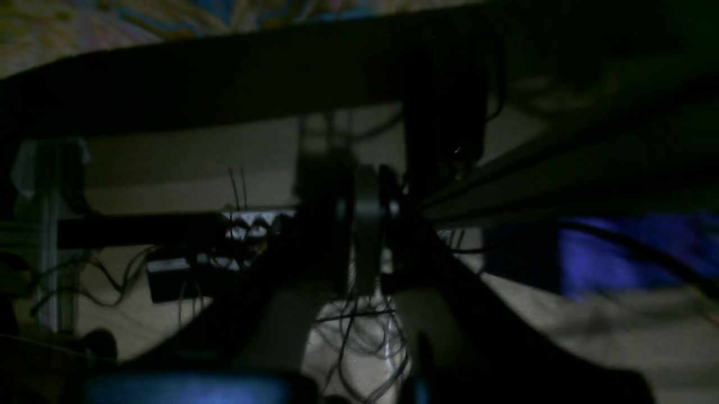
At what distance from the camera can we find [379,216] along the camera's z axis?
9.7 cm

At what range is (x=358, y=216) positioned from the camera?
9.7cm
